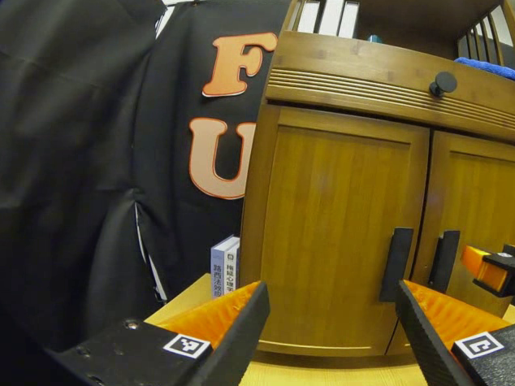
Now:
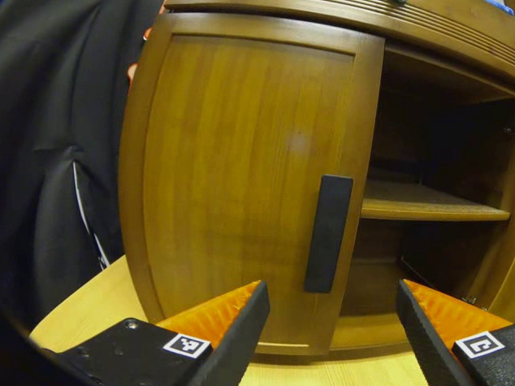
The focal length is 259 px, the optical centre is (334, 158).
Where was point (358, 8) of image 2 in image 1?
[410, 105]
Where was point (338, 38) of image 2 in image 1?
[398, 131]
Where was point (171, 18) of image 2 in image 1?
[275, 110]
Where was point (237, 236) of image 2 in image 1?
[333, 269]
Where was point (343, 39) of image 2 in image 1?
[402, 132]
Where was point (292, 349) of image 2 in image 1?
[355, 351]
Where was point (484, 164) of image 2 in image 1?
hidden
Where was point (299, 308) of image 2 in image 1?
[369, 317]
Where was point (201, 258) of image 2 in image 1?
[304, 286]
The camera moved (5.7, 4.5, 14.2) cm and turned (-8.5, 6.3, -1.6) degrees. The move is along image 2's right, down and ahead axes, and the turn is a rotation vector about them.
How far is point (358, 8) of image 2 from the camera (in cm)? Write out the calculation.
Match in image 1: (410, 105)
Lens distortion: too large to triangulate
Depth ≈ 25.9 cm
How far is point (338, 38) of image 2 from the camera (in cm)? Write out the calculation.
Match in image 1: (398, 131)
Lens distortion: too large to triangulate
Depth ≈ 26.2 cm
